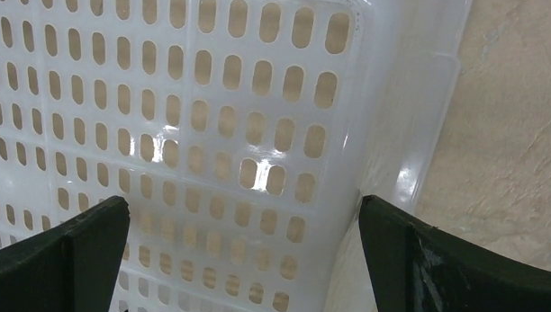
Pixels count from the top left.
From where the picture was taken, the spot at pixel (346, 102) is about 11.7 cm away.
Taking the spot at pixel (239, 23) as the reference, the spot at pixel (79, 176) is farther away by 3.0 cm.
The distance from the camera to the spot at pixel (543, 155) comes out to 21.1 cm.
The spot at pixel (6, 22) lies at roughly 13.0 cm from the camera.
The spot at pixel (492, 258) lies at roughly 8.9 cm from the camera.
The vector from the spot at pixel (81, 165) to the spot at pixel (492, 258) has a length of 13.4 cm.
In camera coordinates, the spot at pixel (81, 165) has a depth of 14.3 cm.
